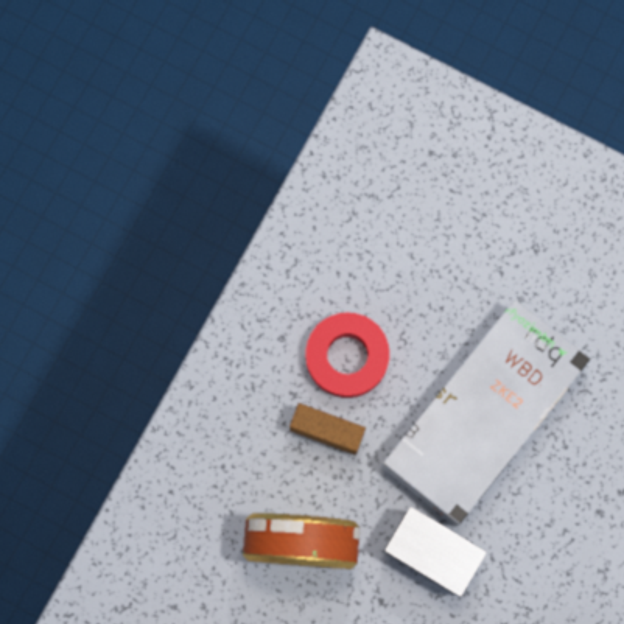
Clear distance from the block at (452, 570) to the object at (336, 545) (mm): 19
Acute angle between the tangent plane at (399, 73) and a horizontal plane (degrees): 0
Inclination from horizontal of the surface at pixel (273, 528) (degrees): 29
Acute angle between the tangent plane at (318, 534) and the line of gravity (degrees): 73
